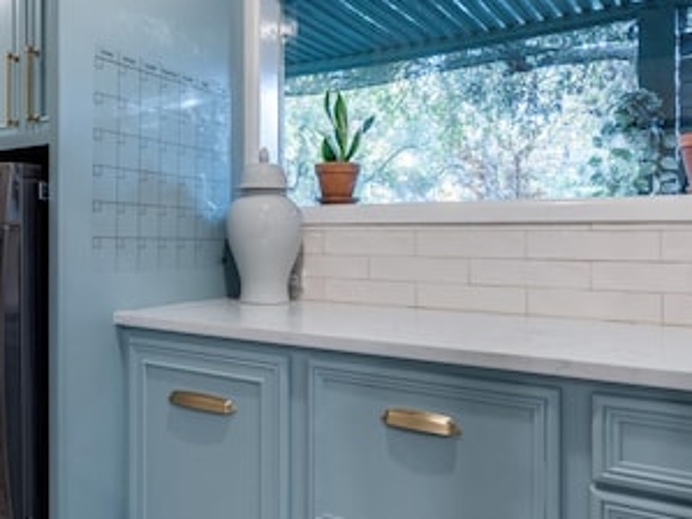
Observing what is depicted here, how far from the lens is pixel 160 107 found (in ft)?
6.23

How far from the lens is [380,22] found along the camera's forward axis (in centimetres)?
297

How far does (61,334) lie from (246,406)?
0.48m

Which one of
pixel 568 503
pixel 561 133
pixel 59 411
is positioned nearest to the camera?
pixel 568 503

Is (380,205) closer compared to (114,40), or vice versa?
(114,40)

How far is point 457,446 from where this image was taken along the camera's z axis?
4.44ft

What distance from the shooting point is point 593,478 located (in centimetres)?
126

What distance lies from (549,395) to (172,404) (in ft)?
2.89

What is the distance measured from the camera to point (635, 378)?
120 cm

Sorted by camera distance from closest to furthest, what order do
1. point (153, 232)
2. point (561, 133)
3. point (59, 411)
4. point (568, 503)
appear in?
point (568, 503)
point (59, 411)
point (153, 232)
point (561, 133)

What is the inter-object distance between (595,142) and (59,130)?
1.67m

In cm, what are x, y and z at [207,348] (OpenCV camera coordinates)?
(-34, 22, 161)

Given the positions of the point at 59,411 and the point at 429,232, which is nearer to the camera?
the point at 59,411

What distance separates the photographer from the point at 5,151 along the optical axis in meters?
1.75

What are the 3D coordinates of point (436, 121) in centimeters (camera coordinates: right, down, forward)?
(29, -48, 253)

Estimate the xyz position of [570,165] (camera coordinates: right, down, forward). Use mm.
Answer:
(677, -294, 2355)

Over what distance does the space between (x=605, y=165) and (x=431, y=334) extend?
3.69 ft

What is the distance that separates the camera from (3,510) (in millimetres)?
1514

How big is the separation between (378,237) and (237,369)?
29.1 inches

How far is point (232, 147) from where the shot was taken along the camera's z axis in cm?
223

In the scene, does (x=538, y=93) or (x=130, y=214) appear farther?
(x=538, y=93)

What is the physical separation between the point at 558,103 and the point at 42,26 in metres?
1.73

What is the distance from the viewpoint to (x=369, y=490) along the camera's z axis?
4.73 ft
